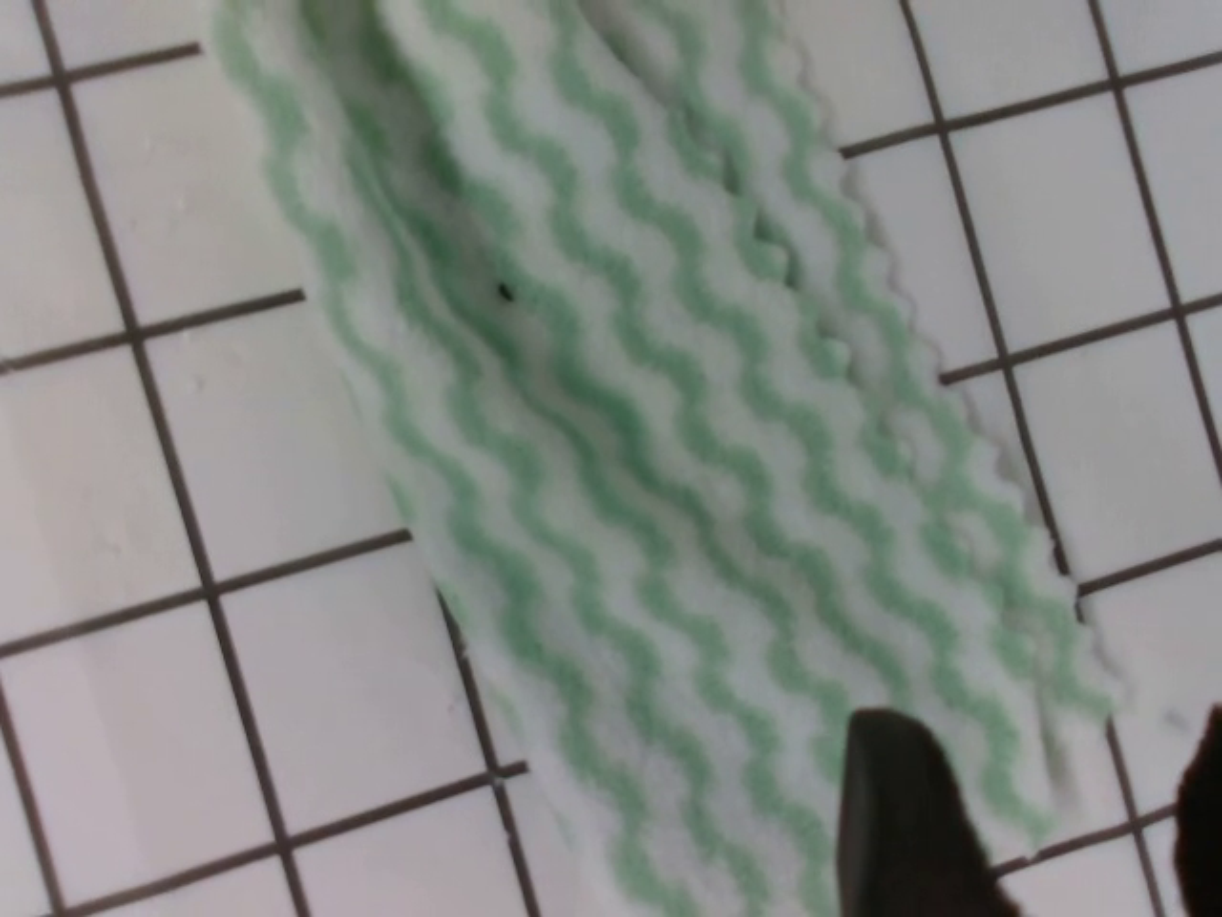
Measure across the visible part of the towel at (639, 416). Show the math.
Real size ~ 10.5 cm
Endpoints: (414, 532), (892, 288)
Apparent size = sqrt((892 - 414)**2 + (532 - 288)**2) = 537 px
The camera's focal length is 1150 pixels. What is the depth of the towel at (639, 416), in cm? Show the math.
Distance from the camera = focal length * real size / apparent size = 1150 * 10.5 / 537 = 22.5 cm
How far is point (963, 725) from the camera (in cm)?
23.0
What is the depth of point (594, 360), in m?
0.22
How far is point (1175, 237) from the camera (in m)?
0.24
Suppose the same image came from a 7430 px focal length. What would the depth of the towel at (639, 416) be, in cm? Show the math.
Distance from the camera = focal length * real size / apparent size = 7430 * 10.5 / 537 = 145.3 cm
